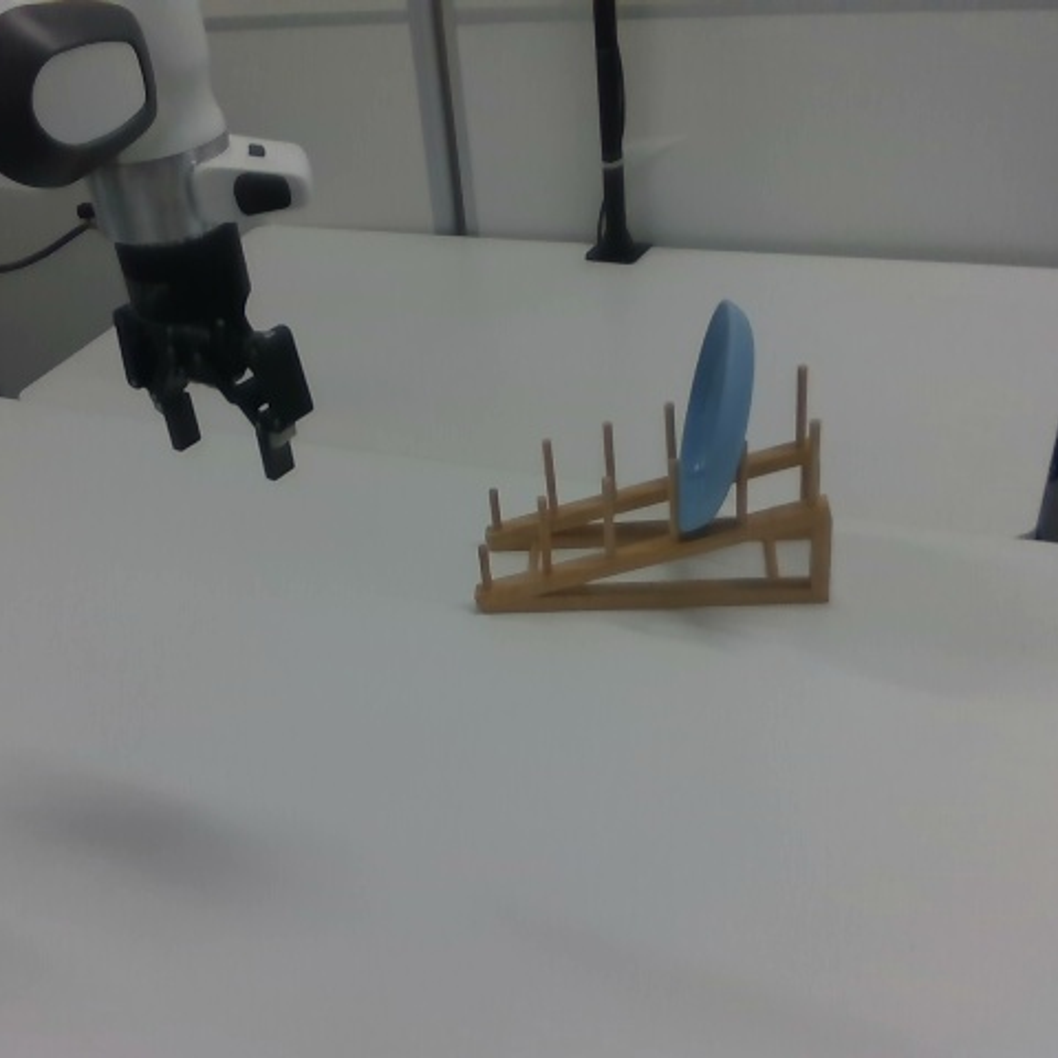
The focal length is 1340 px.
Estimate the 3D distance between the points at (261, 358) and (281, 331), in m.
0.02
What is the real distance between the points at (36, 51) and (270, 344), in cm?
21.9
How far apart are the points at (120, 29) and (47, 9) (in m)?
0.04
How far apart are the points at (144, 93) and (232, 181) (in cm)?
8.0
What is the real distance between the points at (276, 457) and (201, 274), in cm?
12.8
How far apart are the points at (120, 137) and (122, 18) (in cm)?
6.0
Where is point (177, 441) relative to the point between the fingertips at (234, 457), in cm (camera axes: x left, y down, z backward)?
4.1, -1.1, -1.5
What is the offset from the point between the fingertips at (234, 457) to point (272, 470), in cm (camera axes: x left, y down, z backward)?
-3.0, 1.1, 4.0
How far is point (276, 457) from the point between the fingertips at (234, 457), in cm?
5.5
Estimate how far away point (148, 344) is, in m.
0.90
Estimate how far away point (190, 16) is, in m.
0.74
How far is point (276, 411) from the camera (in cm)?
82.4
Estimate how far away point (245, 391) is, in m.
0.84
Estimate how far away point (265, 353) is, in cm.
80.6
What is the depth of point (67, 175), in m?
0.70
